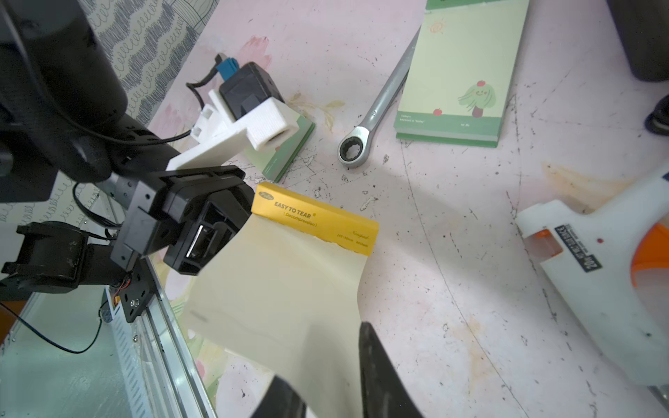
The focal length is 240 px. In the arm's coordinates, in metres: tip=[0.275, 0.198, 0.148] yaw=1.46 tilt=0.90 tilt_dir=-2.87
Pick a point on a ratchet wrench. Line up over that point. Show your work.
Ratchet wrench: pixel (361, 135)
Where the gripper would land: (396, 316)
Offset right in the picture ≈ -0.020 m
Offset up in the picture ≈ 0.174 m
Picture right, in the arm's axes = (cos(yaw), sin(yaw)) = (cos(1.46), sin(1.46)) = (0.111, 0.994)
Picture up, in the arm's axes = (-sin(yaw), cos(yaw)) = (-0.994, 0.111)
Move = offset right * picture right + offset up * picture up = -0.020 * (0.111, 0.994) + 0.174 * (-0.994, 0.111) = (-0.175, -0.001) m
Goal = tip + move = (0.275, 0.198) + (-0.175, -0.001) = (0.100, 0.197) m
Distance to move = sqrt((-0.175)^2 + (-0.001)^2) = 0.175 m
Lined up before moving (within 0.02 m)? 0.175 >= 0.02, so no
